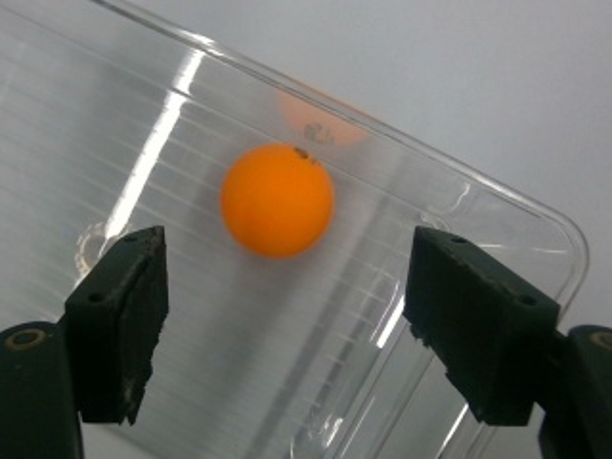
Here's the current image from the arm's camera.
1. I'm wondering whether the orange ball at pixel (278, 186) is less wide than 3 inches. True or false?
True.
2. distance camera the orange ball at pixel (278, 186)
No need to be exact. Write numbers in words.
Five inches.
